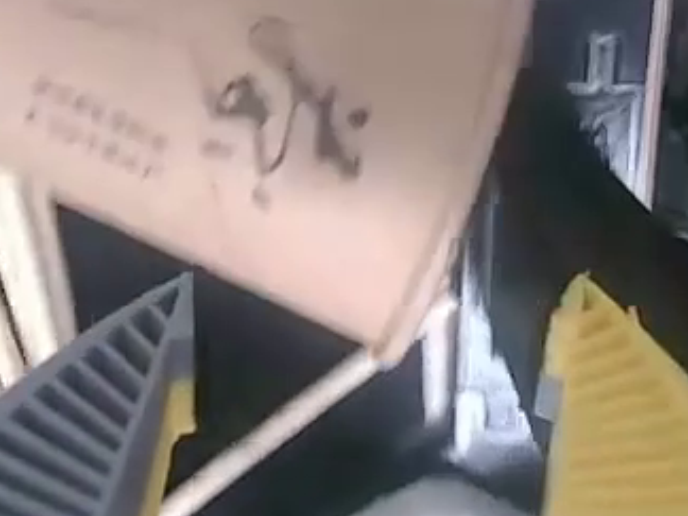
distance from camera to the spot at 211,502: 9.8 inches
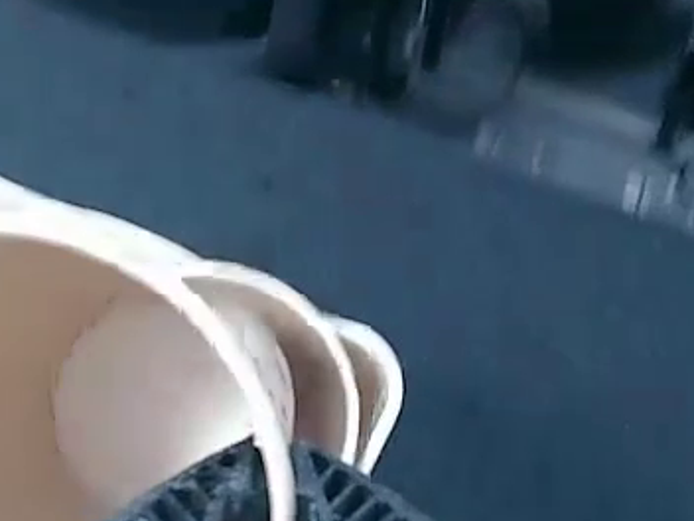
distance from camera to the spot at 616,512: 13.6 inches
